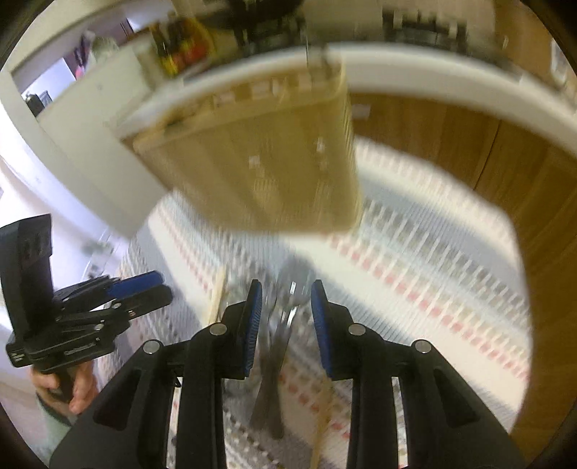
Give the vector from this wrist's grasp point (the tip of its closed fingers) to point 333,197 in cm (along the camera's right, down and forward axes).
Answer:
(3.6, -6.7, 4.7)

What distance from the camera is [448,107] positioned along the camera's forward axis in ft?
0.738

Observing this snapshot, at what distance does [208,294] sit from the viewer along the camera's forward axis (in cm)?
22.3

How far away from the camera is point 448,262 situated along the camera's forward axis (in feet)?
0.527

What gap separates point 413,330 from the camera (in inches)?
5.73

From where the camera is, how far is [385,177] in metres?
0.228

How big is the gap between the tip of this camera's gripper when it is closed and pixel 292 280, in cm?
7.4

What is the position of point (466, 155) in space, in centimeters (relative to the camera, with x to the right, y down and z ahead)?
(31.4, -13.9, 27.6)

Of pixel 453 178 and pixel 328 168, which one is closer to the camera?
pixel 328 168

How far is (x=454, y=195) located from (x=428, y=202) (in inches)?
1.41

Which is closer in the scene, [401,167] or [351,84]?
[401,167]

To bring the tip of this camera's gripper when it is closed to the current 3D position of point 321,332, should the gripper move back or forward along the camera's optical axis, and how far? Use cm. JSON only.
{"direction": "back", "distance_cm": 4.5}

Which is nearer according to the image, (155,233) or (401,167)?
(401,167)

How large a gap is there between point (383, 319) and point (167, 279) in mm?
252

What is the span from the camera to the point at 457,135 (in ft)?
0.842

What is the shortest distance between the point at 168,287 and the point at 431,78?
38.5 cm

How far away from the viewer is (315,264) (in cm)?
20.4

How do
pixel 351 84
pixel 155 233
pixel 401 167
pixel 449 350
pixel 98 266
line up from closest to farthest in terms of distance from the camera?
pixel 449 350, pixel 401 167, pixel 351 84, pixel 155 233, pixel 98 266

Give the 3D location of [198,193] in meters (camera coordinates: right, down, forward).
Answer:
(-0.091, -0.042, 0.212)

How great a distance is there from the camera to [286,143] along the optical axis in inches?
5.26

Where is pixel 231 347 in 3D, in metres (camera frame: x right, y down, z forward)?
(-0.021, 0.042, 0.073)

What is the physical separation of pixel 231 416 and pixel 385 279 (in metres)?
0.189

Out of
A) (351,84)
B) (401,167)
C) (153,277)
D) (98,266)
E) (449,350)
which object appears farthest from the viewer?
(98,266)

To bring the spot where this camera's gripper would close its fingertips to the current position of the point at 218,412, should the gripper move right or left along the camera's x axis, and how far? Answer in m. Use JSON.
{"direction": "left", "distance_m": 0.021}

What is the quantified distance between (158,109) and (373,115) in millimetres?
466

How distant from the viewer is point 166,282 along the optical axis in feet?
0.821

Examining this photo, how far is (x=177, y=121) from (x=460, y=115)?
0.386 metres
